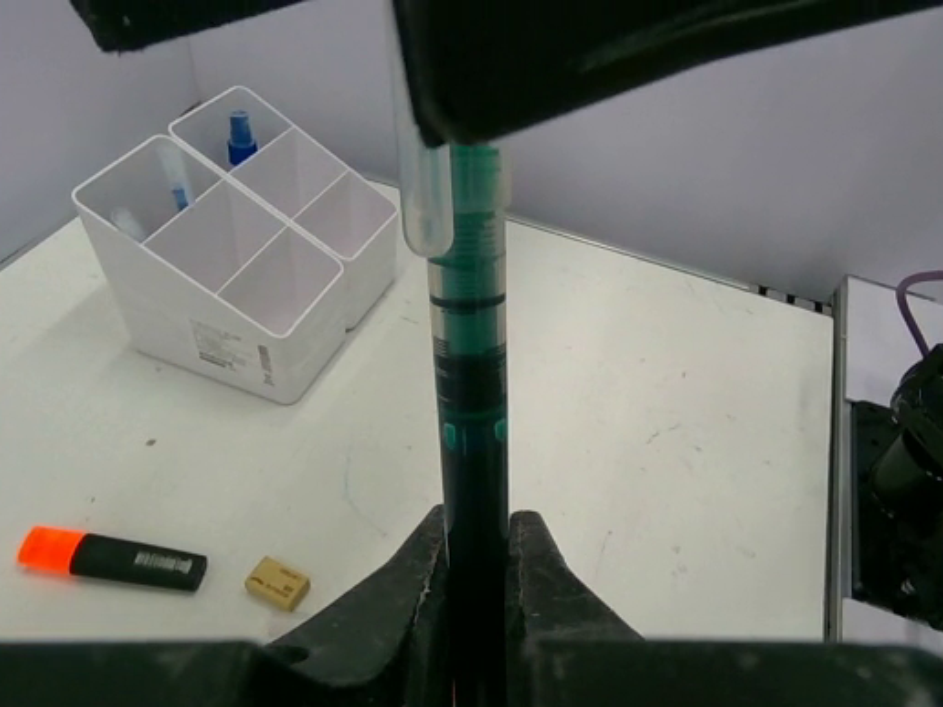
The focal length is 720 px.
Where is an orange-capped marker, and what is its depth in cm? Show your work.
Location: (66, 552)
Edges: (21, 546), (204, 572)
Apparent size = sqrt((204 - 21)^2 + (572 - 546)^2) = 185 px
True size: about 10.8 cm
Distance = focal length * true size / apparent size = 720 * 10.8 / 185 = 42.0 cm
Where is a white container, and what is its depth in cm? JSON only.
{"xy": [225, 293], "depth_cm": 48.5}
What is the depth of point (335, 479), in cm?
50.7
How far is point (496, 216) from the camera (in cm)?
8.5
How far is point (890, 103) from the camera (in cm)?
62.0
